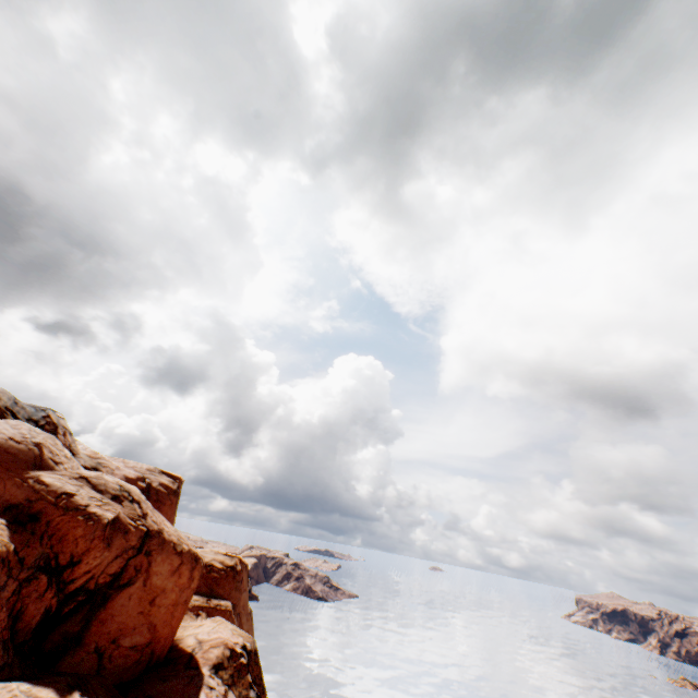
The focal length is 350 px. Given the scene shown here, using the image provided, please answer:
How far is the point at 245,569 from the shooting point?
53.5m

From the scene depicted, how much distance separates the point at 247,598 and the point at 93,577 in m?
36.4

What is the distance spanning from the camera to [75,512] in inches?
901

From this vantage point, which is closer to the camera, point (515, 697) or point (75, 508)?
point (75, 508)

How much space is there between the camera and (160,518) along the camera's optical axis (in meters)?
31.4

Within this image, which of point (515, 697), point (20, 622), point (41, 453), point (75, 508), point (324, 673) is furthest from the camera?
point (515, 697)

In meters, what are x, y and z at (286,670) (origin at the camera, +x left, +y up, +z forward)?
(11.87, -60.80, 66.06)

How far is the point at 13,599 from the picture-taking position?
60.8 feet

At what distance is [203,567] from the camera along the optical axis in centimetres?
3247

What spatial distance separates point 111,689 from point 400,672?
78.0 metres

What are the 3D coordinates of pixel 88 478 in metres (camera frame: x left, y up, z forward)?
(20.02, -9.95, 26.86)

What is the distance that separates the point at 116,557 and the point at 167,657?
11105mm

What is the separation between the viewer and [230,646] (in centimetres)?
2953

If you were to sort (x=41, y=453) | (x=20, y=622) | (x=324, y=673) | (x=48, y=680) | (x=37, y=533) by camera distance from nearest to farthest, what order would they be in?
(x=48, y=680) < (x=20, y=622) < (x=37, y=533) < (x=41, y=453) < (x=324, y=673)

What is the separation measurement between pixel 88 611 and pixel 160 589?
509 cm

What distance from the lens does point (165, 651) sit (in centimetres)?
2784

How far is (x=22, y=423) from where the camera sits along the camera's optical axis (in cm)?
2605

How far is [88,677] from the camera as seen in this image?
1908 centimetres

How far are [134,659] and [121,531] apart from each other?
9.46 meters

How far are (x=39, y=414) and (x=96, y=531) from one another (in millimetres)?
12430

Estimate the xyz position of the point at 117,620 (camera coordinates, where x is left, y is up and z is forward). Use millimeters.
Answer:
(16446, -19232, 24766)

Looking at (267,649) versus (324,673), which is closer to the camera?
(324,673)

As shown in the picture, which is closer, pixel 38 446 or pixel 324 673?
pixel 38 446
